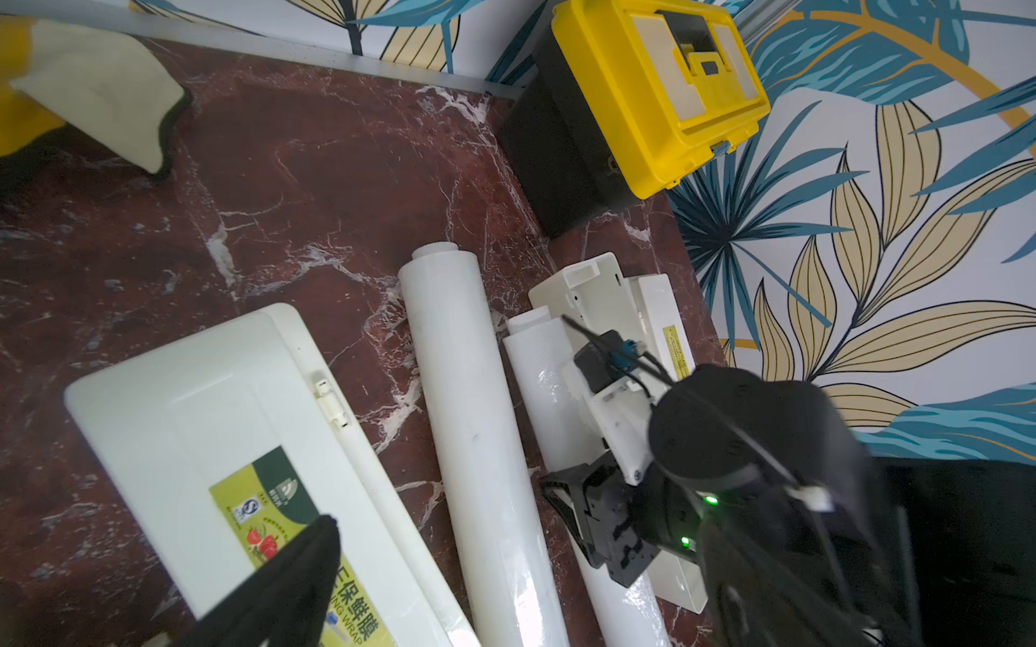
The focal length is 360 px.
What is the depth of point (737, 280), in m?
0.653
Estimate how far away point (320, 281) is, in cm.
28.8
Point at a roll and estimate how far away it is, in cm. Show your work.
Location: (502, 546)
Endpoints: (438, 459), (520, 440)
Apparent size = sqrt((520 - 438)^2 + (459 - 440)^2) = 84 px
Real size ≈ 6.4 cm
Distance = focal length * real size / apparent size = 360 * 6.4 / 84 = 27.4 cm
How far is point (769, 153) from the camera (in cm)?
57.8
